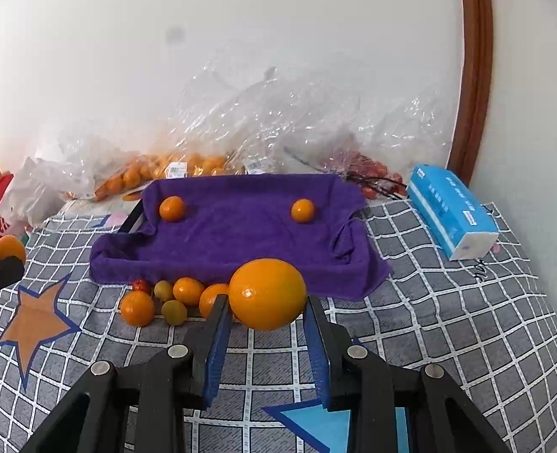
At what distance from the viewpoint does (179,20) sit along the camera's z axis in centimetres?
37.2

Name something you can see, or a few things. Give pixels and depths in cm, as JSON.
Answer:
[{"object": "blue tissue pack", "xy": [453, 211], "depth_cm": 28.8}, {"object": "purple towel", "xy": [237, 232], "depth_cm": 36.1}]

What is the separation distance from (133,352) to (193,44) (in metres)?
0.533

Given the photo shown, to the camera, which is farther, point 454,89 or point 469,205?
point 454,89

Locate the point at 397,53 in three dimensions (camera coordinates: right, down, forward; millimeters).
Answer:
(252, -362, 416)

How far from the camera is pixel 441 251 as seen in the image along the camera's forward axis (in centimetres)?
30.7

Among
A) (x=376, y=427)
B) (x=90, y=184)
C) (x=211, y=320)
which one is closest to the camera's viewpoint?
(x=376, y=427)

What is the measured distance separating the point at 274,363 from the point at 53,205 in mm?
676

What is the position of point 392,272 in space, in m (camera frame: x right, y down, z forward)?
(0.141, 0.056, 0.298)

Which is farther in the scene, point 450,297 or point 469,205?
point 469,205

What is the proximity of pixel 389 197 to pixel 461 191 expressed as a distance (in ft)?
0.411

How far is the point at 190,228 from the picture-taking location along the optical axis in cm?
36.9

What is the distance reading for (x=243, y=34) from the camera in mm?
405

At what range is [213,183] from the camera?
1.399 feet

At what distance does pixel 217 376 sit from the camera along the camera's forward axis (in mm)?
73

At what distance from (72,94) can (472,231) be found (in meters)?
0.836

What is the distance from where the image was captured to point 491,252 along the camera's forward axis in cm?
31.0

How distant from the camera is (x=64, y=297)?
25.6 cm
